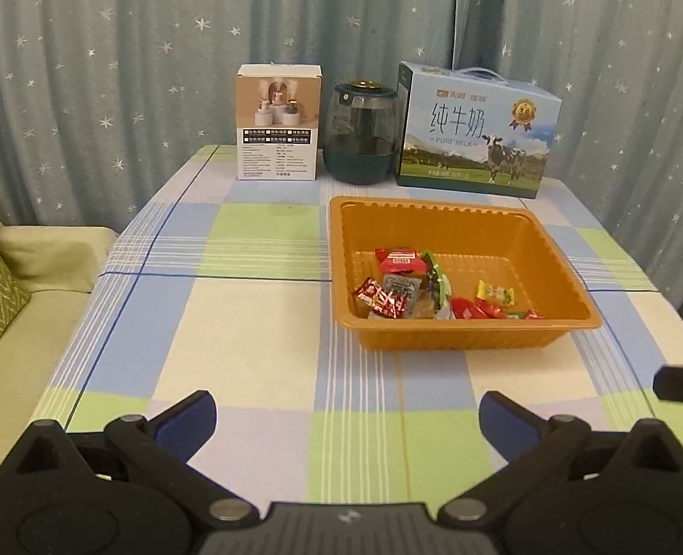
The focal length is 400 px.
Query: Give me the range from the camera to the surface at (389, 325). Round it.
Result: About 33 cm.
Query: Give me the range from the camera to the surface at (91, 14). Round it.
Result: About 61 cm.
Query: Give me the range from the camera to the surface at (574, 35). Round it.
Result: About 66 cm.
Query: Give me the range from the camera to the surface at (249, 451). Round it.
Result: About 30 cm.
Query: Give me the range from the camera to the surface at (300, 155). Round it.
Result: About 65 cm.
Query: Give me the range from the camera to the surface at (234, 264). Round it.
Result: About 48 cm.
